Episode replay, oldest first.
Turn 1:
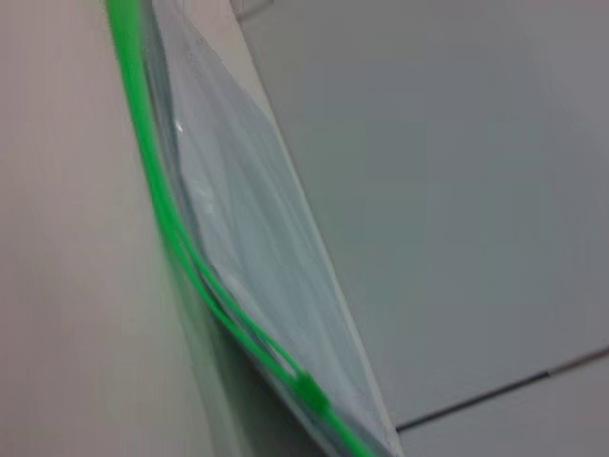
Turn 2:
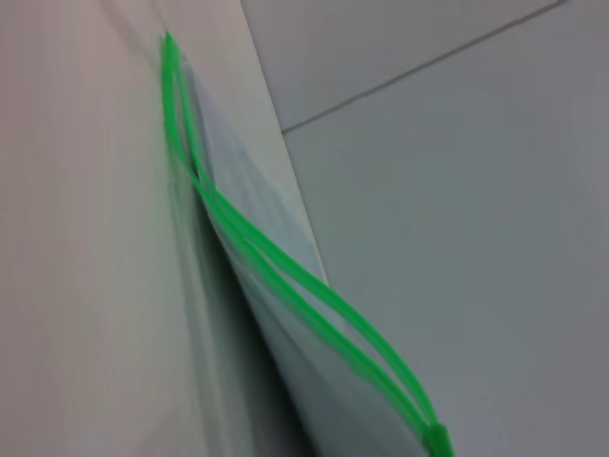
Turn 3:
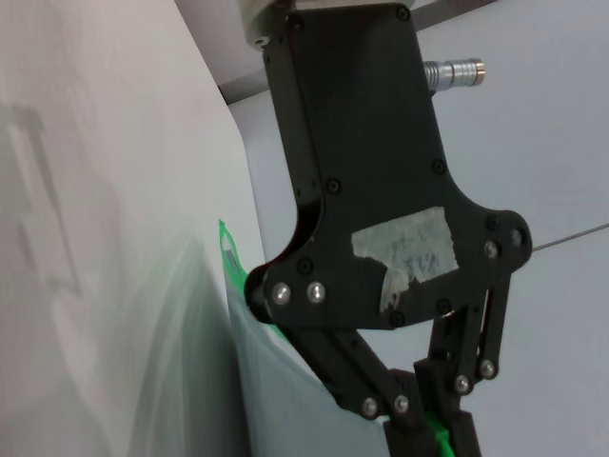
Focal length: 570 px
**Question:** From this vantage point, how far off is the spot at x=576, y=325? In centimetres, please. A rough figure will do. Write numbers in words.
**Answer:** Fifty-two centimetres.

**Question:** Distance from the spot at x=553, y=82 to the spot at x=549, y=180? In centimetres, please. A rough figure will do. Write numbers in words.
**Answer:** Thirteen centimetres.

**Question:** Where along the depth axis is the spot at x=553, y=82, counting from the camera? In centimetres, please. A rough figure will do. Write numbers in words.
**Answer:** Sixty-five centimetres.

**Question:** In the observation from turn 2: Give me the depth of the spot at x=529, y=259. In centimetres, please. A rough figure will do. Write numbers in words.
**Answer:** Fifty-one centimetres.

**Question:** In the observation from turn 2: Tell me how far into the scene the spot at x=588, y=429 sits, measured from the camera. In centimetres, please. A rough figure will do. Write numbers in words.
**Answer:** Forty-seven centimetres.

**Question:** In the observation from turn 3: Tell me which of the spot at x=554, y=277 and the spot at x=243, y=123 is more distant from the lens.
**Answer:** The spot at x=243, y=123.

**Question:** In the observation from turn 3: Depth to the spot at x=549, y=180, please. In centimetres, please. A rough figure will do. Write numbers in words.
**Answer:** Fifty-nine centimetres.

